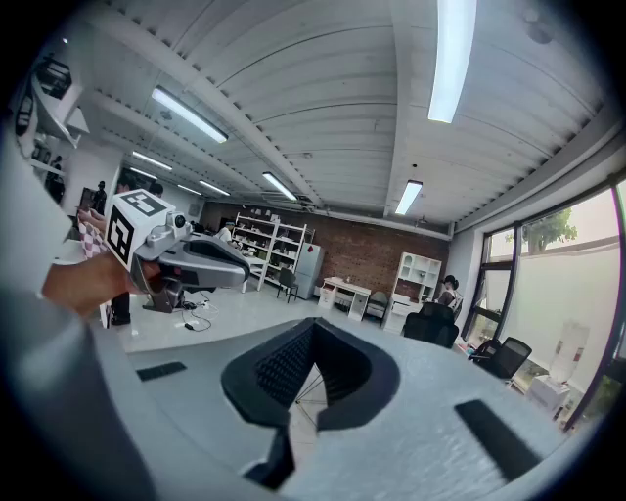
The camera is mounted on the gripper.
Operator: the camera and the spot at x=325, y=148 less than 500 centimetres apart? Return a boolean.
Robot: true
Operator: Of the two, the spot at x=332, y=210 and the spot at x=401, y=208, which one is farther back?
Robot: the spot at x=332, y=210
Operator: depth from camera for the spot at x=363, y=232
Robot: 417 centimetres
Operator: The spot at x=275, y=216 is how far from the camera?
Robot: 474 centimetres
Operator: Find the distance between the spot at x=299, y=164 and the camera.
Robot: 272 centimetres
Operator: Could you estimate how far the spot at x=293, y=225 is from the camera?
Robot: 513 centimetres
Operator: How far off is the spot at x=293, y=225 from the spot at x=363, y=232?
Robot: 238 centimetres
